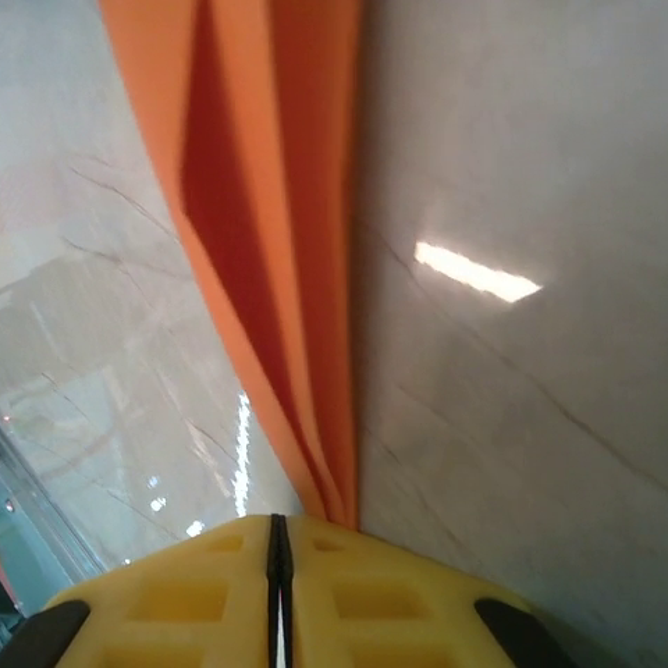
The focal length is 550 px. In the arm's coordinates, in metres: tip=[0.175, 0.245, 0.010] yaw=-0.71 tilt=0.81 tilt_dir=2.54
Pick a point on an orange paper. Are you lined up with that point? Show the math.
Orange paper: pixel (241, 84)
Spot straight below the gripper: (298, 528)
Gap right in the image: about -0.006 m
Gap up in the image: about 0.071 m
Image right, in the arm's axes = (cos(yaw), sin(yaw)) = (cos(-0.71), sin(-0.71)) = (0.758, -0.652)
Image up, in the arm's axes = (-sin(yaw), cos(yaw)) = (0.652, 0.758)
Move = gap right * image right + gap up * image up = -0.006 * (0.758, -0.652) + 0.071 * (0.652, 0.758) = (0.042, 0.058) m
Target = tip + move = (0.175, 0.245) + (0.042, 0.058) = (0.217, 0.303) m
Length of the move = sqrt(0.042^2 + 0.058^2) = 0.072 m
Lined up (within 0.02 m)? 0.072 >= 0.02, so no
